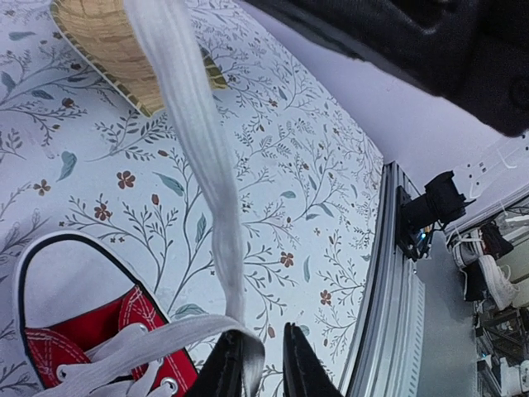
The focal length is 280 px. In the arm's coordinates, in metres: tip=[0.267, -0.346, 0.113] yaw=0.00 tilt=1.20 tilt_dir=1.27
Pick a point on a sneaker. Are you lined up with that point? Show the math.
Sneaker: pixel (83, 305)
Spot straight below the gripper: (185, 348)
Offset right in the image ≈ -0.061 m
Offset up in the image ≈ 0.009 m
Image right, in the arm's axes = (cos(yaw), sin(yaw)) = (cos(0.00), sin(0.00)) = (1.000, 0.000)
Image up, in the arm's axes = (-sin(yaw), cos(yaw)) = (0.000, 1.000)
Move = offset right · image right + offset up · image up = -0.061 · (1.000, 0.000) + 0.009 · (0.000, 1.000) = (-0.061, 0.009) m
Target = tip + move = (0.267, -0.346) + (-0.061, 0.009) = (0.206, -0.337) m
Length of the move = √((-0.061)² + 0.009²) = 0.062 m
Lined up (within 0.02 m)? 0.062 ≥ 0.02, so no
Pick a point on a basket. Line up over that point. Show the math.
Basket: pixel (96, 28)
Spot straight below the gripper: (185, 348)
Offset right in the image ≈ -0.170 m
Offset up in the image ≈ 0.287 m
Image right, in the arm's axes = (cos(yaw), sin(yaw)) = (cos(0.00), sin(0.00)) = (1.000, 0.000)
Image up, in the arm's axes = (-sin(yaw), cos(yaw)) = (0.000, 1.000)
Move = offset right · image right + offset up · image up = -0.170 · (1.000, 0.000) + 0.287 · (0.000, 1.000) = (-0.170, 0.287) m
Target = tip + move = (0.267, -0.346) + (-0.170, 0.287) = (0.097, -0.059) m
Length of the move = √((-0.170)² + 0.287²) = 0.334 m
Lined up already (within 0.02 m)? 0.334 ≥ 0.02, so no
